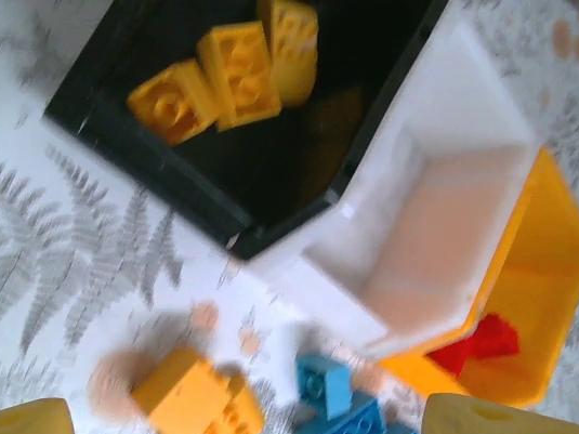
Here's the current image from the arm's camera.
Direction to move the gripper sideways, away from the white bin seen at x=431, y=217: left.
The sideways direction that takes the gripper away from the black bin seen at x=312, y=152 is left.
